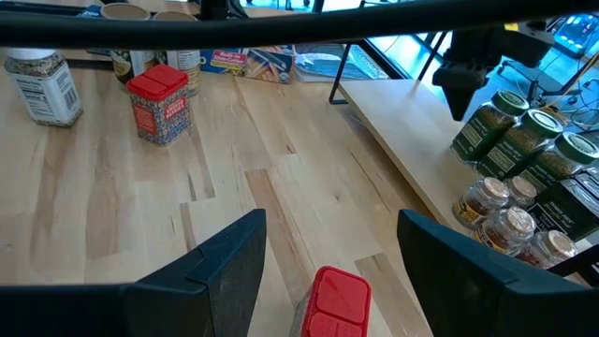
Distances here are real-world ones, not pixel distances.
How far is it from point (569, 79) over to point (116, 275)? ~4098 millimeters.
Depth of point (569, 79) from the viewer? ~3038 millimeters.
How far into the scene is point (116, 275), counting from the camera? ~285 millimeters.
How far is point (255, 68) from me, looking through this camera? ~551 millimeters.
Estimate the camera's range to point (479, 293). ~63 millimeters.
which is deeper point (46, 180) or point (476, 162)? Point (476, 162).
